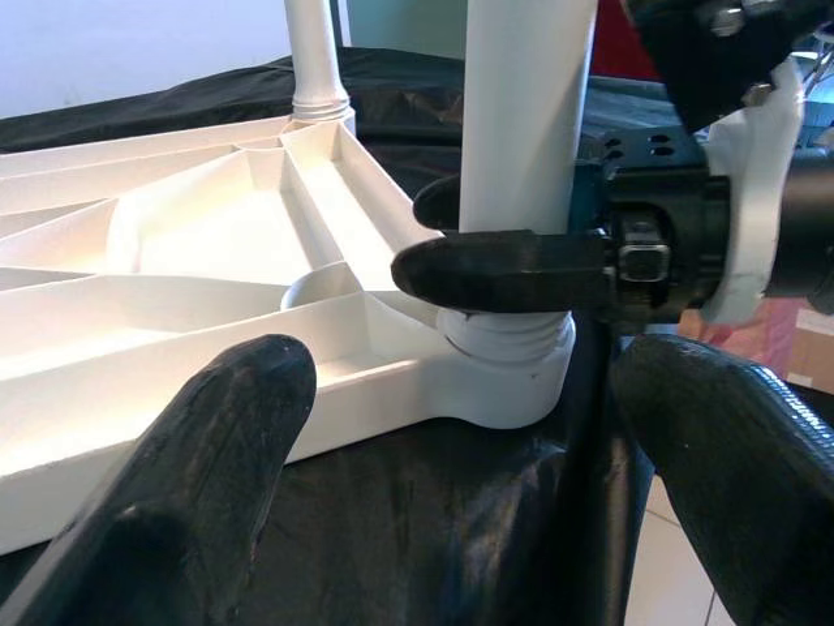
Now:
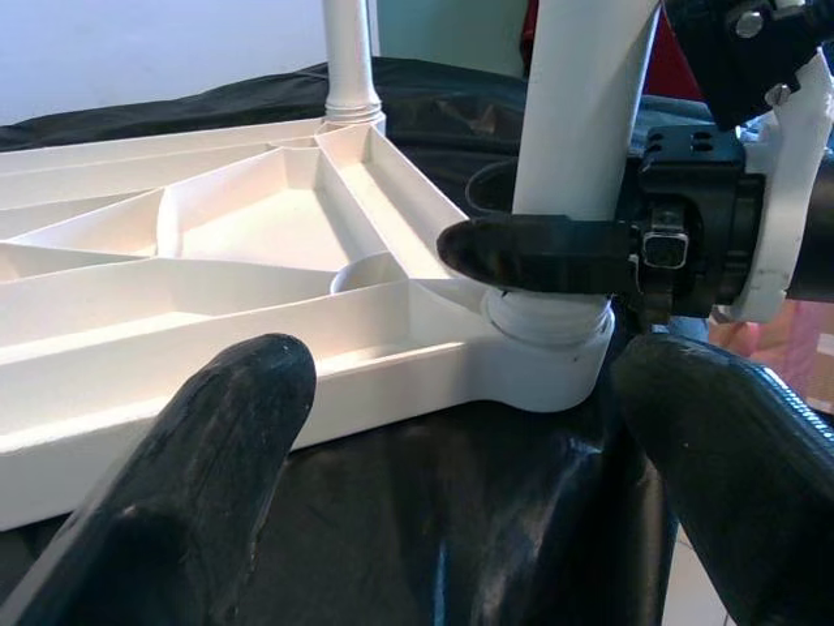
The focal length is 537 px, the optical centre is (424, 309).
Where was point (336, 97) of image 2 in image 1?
[303, 93]
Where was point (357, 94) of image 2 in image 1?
[324, 90]
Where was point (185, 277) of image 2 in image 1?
[138, 294]
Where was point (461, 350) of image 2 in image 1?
[418, 368]
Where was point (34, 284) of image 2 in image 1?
out of view
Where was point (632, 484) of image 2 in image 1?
[595, 495]
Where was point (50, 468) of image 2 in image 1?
out of view
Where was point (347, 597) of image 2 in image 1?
out of view
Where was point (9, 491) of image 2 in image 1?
out of view
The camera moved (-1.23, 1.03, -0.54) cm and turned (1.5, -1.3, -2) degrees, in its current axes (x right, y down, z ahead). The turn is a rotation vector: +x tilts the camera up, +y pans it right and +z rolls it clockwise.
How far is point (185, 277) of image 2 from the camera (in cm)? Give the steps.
In image 1: (138, 294)
Lens distortion: small
Corrected for the turn = (138, 294) rotated by (-1.5, 1.3, 2) degrees = (154, 299)
Shift in x = 154 - 185 = -31 px
Pixels from centre = 154 - 424 = -270 px
Depth = (focal length * move right - pixels from centre * move ahead) / shift = (537 * (-1.23) - (-270) * (-0.54)) / (-31) = (-660.51 - 145.8) / (-31) = -806.31 / (-31) = 26.0 cm
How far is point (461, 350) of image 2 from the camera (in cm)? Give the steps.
In image 1: (418, 368)
Lens distortion: small
Corrected for the turn = (418, 368) rotated by (-1.5, 1.3, 2) degrees = (428, 382)
Shift in x = 428 - 461 = -33 px
Pixels from centre = 428 - 424 = 4 px
Depth = (focal length * move right - pixels from centre * move ahead) / shift = (537 * (-1.23) - 4 * (-0.54)) / (-33) = (-660.51 - (-2.16)) / (-33) = -658.35 / (-33) = 19.9 cm
